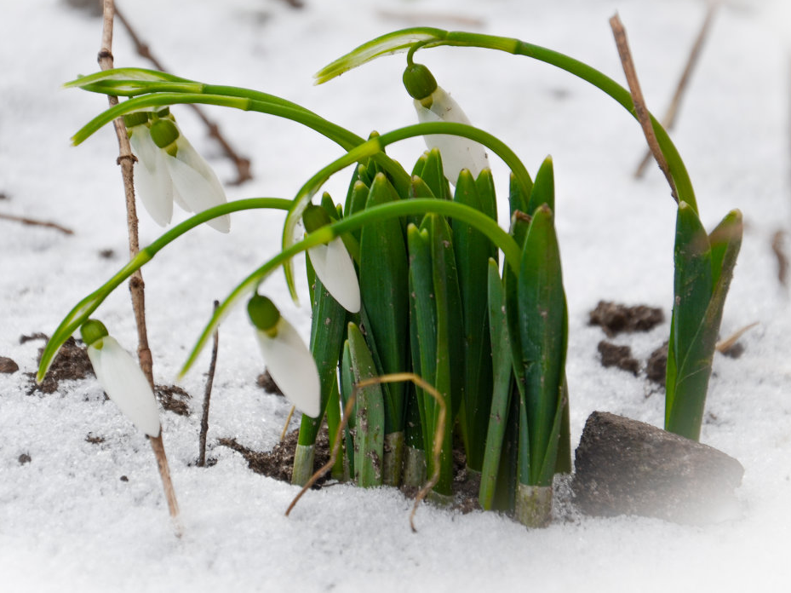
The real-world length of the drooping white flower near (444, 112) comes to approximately 27 millimeters.
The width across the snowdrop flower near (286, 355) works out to 8 millimeters.
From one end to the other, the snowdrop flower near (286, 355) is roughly 25 millimeters.
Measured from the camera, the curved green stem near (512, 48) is 266 millimeters away.
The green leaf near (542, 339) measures 8 millimeters across.
